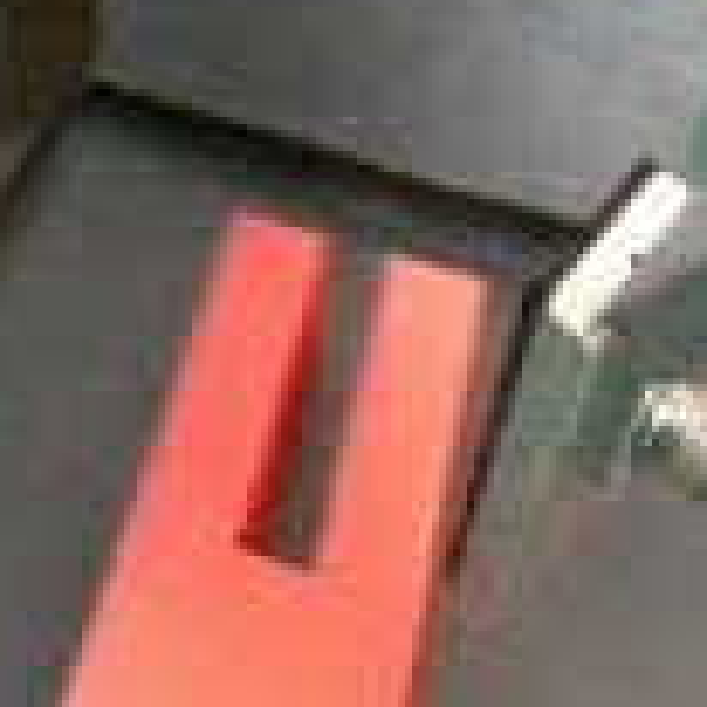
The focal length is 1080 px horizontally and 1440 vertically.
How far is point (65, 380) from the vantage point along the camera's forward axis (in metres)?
0.270

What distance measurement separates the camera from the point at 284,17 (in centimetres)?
31.3

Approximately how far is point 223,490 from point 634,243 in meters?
0.128

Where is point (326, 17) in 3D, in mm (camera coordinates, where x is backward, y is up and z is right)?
(-311, 70, -9)

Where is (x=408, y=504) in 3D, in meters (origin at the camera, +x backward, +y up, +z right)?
(-0.229, -0.024, 0.011)

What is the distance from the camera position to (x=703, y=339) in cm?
10.9

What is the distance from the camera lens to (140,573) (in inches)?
8.38

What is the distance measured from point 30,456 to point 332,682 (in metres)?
0.096

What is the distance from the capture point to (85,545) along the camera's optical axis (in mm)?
244

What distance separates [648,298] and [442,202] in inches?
7.96

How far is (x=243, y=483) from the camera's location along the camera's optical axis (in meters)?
0.228

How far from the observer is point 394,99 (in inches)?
12.13

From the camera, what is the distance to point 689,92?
0.979ft

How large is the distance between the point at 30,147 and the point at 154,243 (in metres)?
0.045

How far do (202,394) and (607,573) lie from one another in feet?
0.319

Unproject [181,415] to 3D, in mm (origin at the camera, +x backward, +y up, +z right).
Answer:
(-236, -10, -38)

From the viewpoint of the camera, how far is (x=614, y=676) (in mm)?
240
